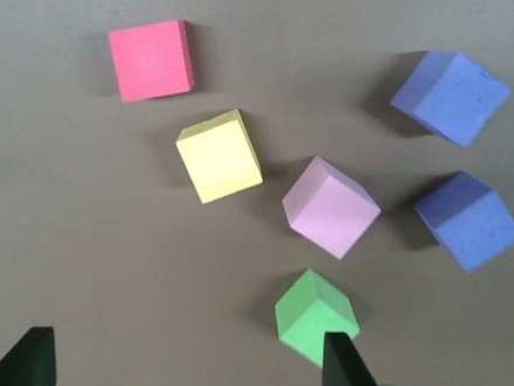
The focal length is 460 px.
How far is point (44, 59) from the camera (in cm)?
44.5
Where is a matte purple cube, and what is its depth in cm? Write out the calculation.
Position in the image: (448, 93)
Endpoints: (415, 70), (486, 122)
Size in pixels = √((486 - 415)² + (122 - 70)²) = 88 px
Real size ≈ 7.8 cm
Depth = focal length · real size / size in pixels = 460 · 7.8 / 88 = 40.8 cm
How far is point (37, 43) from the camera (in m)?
0.440
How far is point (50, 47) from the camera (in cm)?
44.1
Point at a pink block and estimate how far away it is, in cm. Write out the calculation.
Position in the image: (150, 53)
Endpoints: (115, 67), (189, 54)
Size in pixels = √((189 - 115)² + (67 - 54)²) = 75 px
Real size ≈ 6.4 cm
Depth = focal length · real size / size in pixels = 460 · 6.4 / 75 = 39.3 cm
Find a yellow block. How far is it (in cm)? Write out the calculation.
Position in the image: (216, 150)
Endpoints: (187, 169), (251, 145)
Size in pixels = √((251 - 187)² + (169 - 145)²) = 68 px
Real size ≈ 6.1 cm
Depth = focal length · real size / size in pixels = 460 · 6.1 / 68 = 41.3 cm
